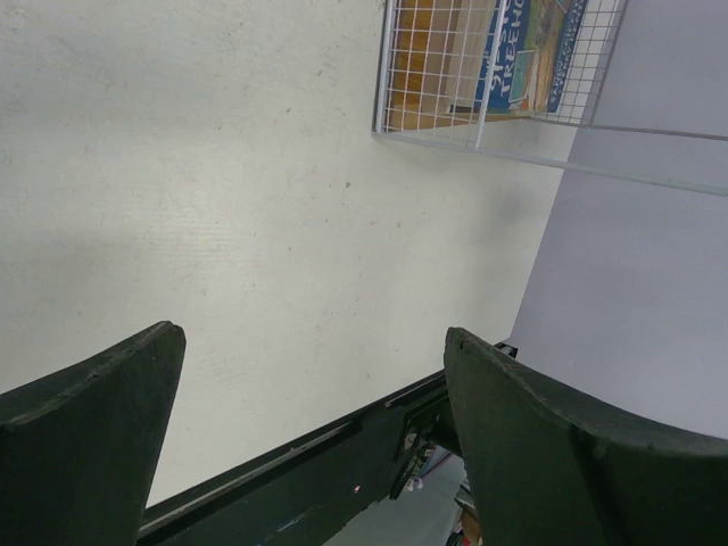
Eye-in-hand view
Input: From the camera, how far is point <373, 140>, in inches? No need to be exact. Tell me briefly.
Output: Looking through the camera, point <373, 140> is about 15 inches away.
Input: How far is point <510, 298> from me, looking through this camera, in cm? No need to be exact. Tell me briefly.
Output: In this image, the depth of point <510, 298> is roughly 81 centimetres.
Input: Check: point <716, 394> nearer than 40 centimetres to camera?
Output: no
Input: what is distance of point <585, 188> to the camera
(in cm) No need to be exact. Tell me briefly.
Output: Point <585, 188> appears at a camera distance of 84 centimetres.
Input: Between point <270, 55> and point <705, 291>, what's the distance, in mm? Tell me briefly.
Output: Point <270, 55> and point <705, 291> are 760 millimetres apart.
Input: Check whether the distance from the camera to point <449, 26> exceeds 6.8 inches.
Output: yes
